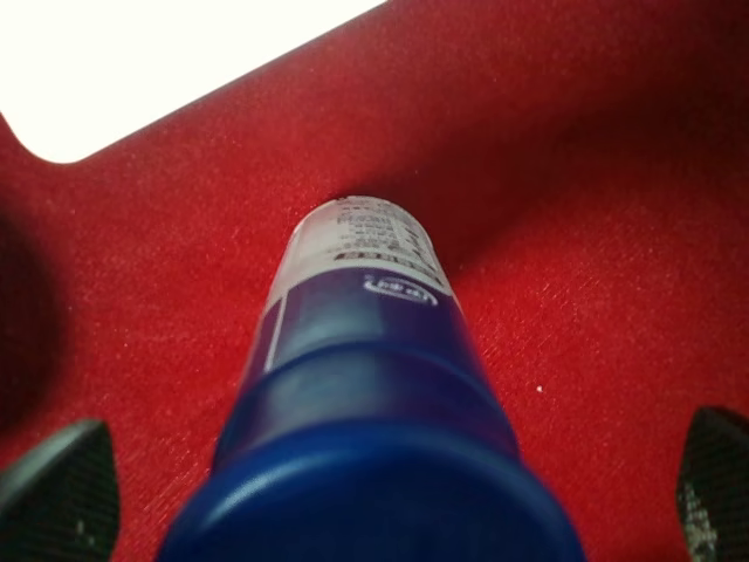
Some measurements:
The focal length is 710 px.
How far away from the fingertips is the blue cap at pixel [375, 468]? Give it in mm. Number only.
54

